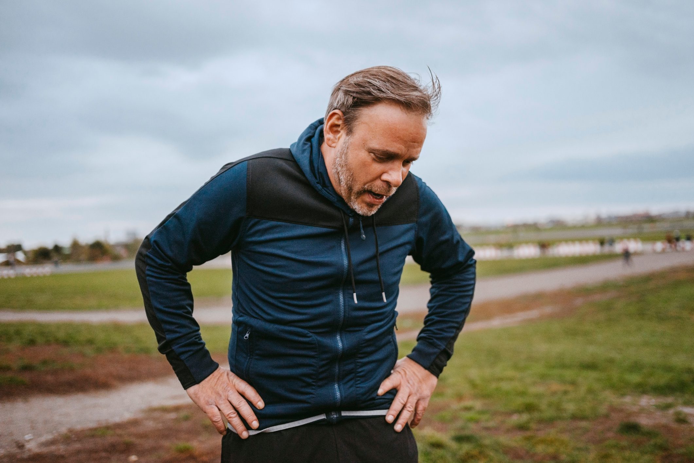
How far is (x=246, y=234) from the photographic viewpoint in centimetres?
218

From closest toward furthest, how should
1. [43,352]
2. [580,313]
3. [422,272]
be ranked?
[43,352]
[580,313]
[422,272]

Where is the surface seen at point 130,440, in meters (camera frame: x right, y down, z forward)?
(-2.32, 2.24, 5.25)

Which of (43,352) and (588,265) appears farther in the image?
(588,265)

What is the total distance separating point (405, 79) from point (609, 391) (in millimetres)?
7432

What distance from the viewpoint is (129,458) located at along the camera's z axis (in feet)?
15.6

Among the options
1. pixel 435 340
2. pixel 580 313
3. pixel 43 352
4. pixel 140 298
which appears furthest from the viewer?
pixel 140 298

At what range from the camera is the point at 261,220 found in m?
2.15

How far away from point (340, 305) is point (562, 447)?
4400 millimetres

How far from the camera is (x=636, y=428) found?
224 inches

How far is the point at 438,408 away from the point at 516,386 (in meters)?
1.93

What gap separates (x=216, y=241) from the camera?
85.3 inches

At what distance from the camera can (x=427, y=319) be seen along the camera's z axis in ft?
9.02

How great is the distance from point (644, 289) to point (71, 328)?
2255 cm

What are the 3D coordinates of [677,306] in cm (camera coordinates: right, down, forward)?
(1169, 264, 1728)

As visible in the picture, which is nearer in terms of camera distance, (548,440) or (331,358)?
(331,358)

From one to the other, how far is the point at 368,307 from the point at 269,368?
1.71 ft

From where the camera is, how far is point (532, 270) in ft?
115

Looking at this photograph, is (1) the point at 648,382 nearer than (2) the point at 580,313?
Yes

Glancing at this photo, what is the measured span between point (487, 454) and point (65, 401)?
5617mm

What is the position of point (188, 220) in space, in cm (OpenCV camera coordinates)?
(-68, -5, 210)

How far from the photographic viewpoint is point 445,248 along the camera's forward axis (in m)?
2.67

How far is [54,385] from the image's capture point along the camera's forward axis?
7.54m
